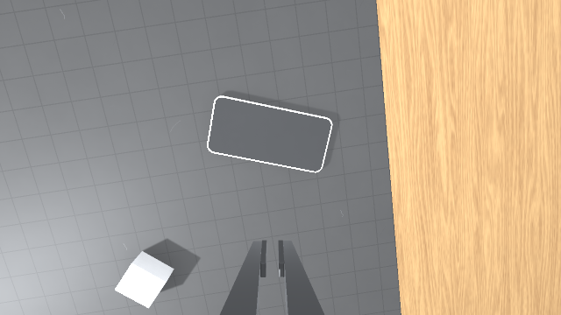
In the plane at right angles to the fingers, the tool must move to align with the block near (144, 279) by 16 centimetres to the left and 16 centimetres down.
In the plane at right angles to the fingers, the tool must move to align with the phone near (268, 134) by 1 centimetre to the left and 2 centimetres up.
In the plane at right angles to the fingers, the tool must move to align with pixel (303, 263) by 4 centimetres to the right and 16 centimetres down.
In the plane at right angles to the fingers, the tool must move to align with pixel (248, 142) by 3 centimetres to the left and 1 centimetre up.
